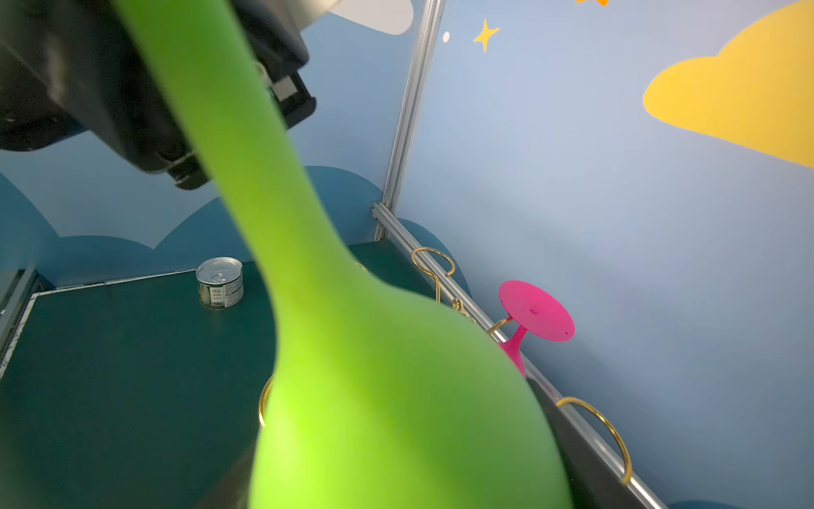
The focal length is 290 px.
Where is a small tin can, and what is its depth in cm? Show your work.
Pixel: (219, 282)
Edge pixels: (218, 257), (221, 309)
Size in the image = sqrt((221 - 218)^2 + (309 - 257)^2) = 52 px
True size: about 9.5 cm
Distance = focal length * true size / size in the image = 290 * 9.5 / 52 = 53.0 cm
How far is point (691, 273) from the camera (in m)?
0.362
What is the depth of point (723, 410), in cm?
35.6
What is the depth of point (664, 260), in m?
0.381
